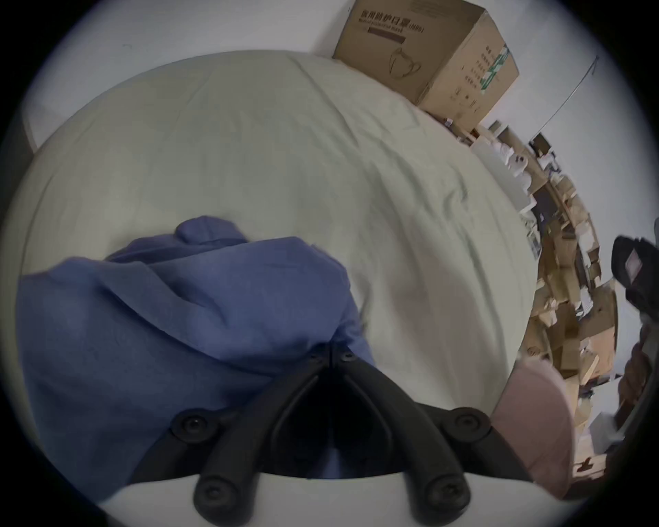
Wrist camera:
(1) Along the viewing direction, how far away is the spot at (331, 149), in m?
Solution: 0.172 m
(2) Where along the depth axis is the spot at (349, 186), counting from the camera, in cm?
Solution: 16.0 cm
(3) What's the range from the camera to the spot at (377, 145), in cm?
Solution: 20.5 cm
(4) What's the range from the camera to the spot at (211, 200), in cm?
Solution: 11.1 cm
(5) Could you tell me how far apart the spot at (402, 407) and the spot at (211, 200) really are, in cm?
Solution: 15.1 cm
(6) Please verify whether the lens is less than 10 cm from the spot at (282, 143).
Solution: no
